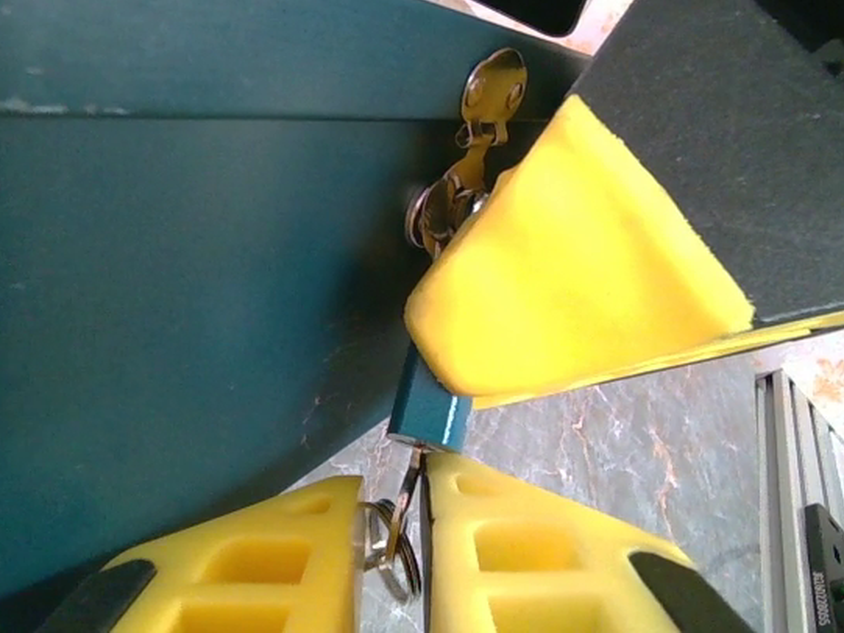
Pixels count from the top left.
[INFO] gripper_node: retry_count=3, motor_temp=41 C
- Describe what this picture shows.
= A gripper with yellow fingers holds a key on a ring at a small teal padlock, which hangs from a metal latch on a dark teal box, while another yellow-tipped tool reaches in from the right.
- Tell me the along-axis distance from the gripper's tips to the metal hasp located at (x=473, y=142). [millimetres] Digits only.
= 25
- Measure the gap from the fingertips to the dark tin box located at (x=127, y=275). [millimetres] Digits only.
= 58
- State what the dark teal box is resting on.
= The dark teal box is on a grey marbled surface.
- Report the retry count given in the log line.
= 3 retries
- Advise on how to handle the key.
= Grip the key firmly by its head, keep it lined up with the keyhole, and turn it gently so it doesn't bend.
